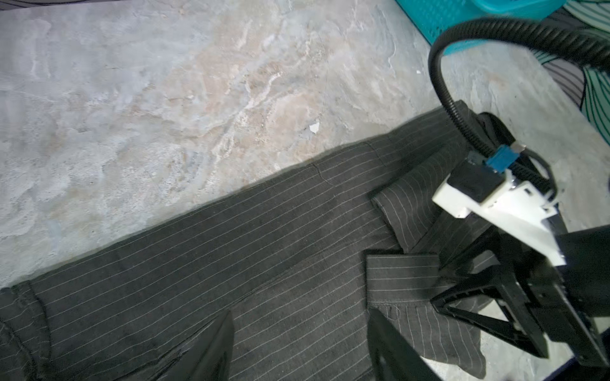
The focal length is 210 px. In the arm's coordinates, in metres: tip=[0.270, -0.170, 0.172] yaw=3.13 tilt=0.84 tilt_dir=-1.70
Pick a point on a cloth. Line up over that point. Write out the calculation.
Cloth: pixel (263, 254)
Where the gripper would land: (281, 297)
Offset right in the picture ≈ -0.021 m
Offset up in the picture ≈ 0.043 m
Picture right, in the arm's axes = (cos(yaw), sin(yaw)) = (cos(3.13), sin(3.13)) = (-1.000, 0.012)
Picture up, in the arm's axes = (-sin(yaw), cos(yaw)) = (-0.012, -1.000)
Move = offset right * picture right + offset up * picture up = -0.021 * (-1.000, 0.012) + 0.043 * (-0.012, -1.000) = (0.020, -0.043) m
Target = tip + move = (0.270, -0.170) + (0.020, -0.043) = (0.290, -0.213) m
Distance to move = sqrt(0.020^2 + (-0.043)^2) = 0.047 m
Lined up before moving (within 0.02 m)? 0.047 >= 0.02, so no
